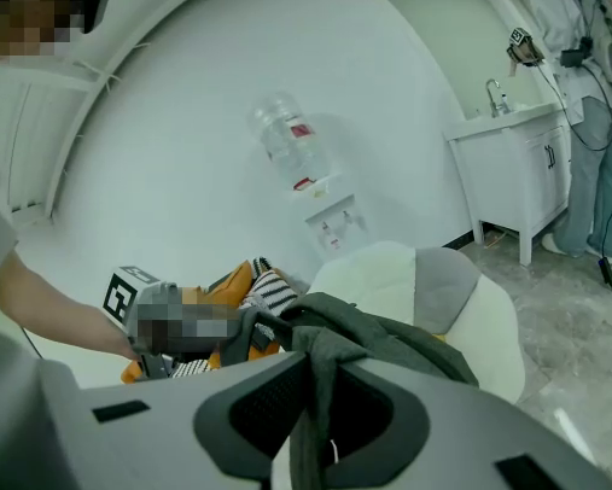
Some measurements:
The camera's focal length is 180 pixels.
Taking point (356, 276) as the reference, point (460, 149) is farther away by 11.5 cm.
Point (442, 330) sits 52.9 cm from the camera.
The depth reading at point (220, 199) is 114.6 cm.
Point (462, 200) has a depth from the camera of 100.6 cm.
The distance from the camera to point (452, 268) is 54.7 cm.
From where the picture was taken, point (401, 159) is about 98.2 cm away.
